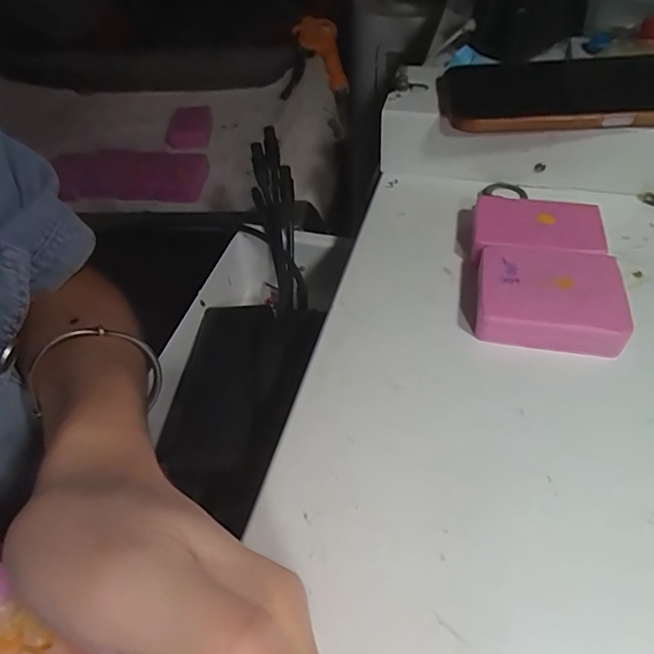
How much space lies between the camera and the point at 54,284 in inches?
10.38

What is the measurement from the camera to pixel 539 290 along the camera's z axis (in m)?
0.239

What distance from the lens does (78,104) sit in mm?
677

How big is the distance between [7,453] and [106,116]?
1.867ft

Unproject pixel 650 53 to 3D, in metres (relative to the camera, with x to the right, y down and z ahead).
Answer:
(0.209, -0.177, 0.314)

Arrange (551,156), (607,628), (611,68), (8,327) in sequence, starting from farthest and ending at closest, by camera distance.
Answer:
(607,628), (611,68), (551,156), (8,327)

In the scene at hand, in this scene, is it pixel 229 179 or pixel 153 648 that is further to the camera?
pixel 229 179

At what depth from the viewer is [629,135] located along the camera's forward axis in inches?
11.19

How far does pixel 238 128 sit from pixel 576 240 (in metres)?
0.491

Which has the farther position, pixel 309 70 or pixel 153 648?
pixel 309 70

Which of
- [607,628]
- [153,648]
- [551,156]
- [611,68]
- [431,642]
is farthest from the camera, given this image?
[431,642]

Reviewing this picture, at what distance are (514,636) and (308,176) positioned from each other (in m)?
0.584

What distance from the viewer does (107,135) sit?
659mm

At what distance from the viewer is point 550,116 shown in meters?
0.272

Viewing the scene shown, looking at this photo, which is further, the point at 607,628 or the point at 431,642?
the point at 431,642

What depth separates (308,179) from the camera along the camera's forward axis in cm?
47.0

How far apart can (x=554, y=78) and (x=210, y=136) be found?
1.348 ft

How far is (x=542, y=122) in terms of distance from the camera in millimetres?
281

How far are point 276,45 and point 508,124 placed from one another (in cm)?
67.9

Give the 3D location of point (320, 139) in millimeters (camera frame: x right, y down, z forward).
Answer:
(-7, -206, 536)

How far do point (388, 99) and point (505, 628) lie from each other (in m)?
0.610

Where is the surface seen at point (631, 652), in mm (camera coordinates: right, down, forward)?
(325, 348, 516)

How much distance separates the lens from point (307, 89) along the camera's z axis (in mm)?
610
